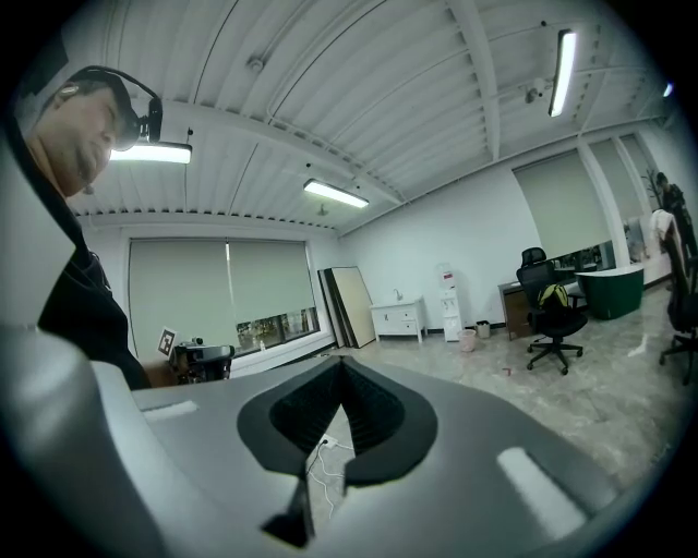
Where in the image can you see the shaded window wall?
[229,289]

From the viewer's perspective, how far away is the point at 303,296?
3736 millimetres

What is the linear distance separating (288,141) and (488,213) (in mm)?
3165

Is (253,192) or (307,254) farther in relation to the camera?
(307,254)

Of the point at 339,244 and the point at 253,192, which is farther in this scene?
the point at 339,244

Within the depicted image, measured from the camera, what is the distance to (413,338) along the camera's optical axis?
3081 mm

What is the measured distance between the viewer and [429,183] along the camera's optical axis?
8.654 ft

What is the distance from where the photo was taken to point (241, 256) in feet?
9.572

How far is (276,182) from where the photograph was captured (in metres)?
2.126

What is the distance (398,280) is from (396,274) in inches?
6.07

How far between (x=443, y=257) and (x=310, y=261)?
2927 mm

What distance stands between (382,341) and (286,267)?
268.4 centimetres

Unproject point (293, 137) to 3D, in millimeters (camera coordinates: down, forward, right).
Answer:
(-1484, 1391, -511)

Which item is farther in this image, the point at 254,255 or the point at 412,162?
the point at 254,255

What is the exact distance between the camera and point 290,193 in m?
2.472

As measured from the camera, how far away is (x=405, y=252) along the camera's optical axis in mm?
3364

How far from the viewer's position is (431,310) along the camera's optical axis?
3041 millimetres

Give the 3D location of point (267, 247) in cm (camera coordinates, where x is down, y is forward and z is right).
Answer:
(-63.9, 333.9, -160.8)
